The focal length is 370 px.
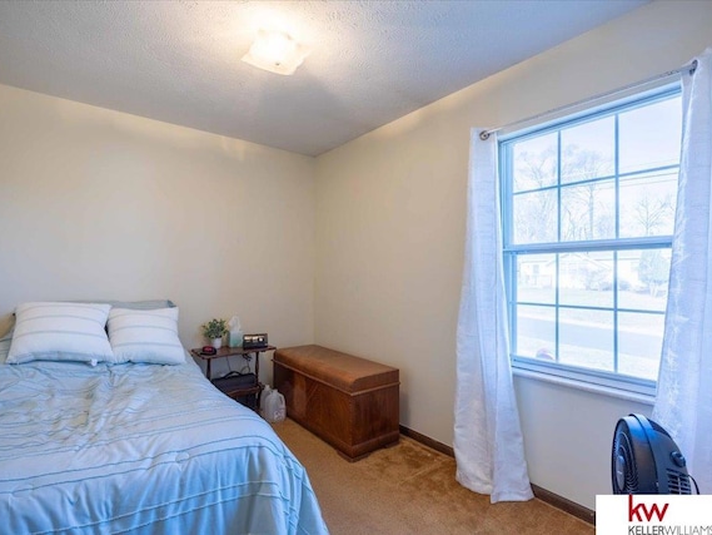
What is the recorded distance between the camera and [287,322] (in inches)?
148

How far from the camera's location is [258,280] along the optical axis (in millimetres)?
3574

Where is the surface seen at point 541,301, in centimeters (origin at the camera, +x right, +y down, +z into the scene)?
(109, 20, 220)

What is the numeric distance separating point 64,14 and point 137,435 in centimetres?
198

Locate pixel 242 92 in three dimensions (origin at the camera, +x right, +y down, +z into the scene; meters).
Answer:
(-0.77, -1.19, 2.49)

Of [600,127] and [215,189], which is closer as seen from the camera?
[600,127]

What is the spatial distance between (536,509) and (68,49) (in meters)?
3.59

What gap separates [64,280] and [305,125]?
7.13 feet

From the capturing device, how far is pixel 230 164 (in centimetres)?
341

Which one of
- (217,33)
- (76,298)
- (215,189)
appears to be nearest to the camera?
(217,33)

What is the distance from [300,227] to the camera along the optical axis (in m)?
3.87

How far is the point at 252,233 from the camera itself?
354cm

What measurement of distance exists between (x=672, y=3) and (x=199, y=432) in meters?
2.69

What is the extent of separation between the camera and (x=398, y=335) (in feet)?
9.70

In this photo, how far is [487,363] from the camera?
2152 millimetres

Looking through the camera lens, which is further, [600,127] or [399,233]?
[399,233]

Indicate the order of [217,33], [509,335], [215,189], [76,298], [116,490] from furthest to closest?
[215,189], [76,298], [509,335], [217,33], [116,490]

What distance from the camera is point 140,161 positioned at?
2965 millimetres

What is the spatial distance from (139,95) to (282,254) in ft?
5.78

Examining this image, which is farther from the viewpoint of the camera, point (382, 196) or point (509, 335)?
point (382, 196)

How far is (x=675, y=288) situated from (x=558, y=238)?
65 cm

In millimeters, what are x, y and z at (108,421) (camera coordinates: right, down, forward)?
(-982, 610, 1446)

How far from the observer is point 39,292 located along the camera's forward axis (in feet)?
8.44
